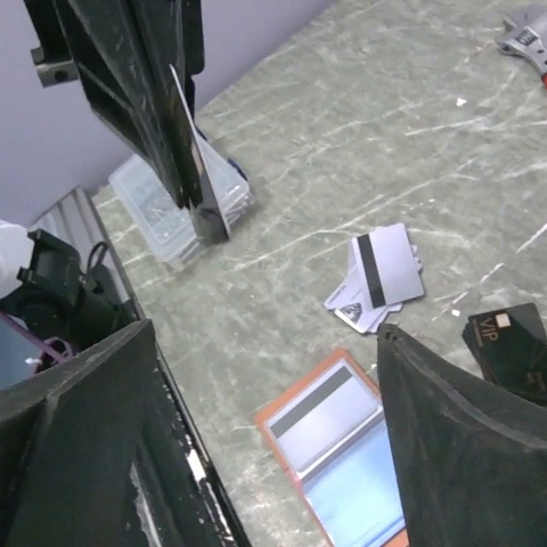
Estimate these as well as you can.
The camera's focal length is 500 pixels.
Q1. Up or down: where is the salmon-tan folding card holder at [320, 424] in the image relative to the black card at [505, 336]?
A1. Down.

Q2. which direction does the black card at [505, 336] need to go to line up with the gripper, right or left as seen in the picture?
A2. Left.

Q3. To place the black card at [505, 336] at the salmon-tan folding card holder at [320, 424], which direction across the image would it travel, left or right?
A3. Left.

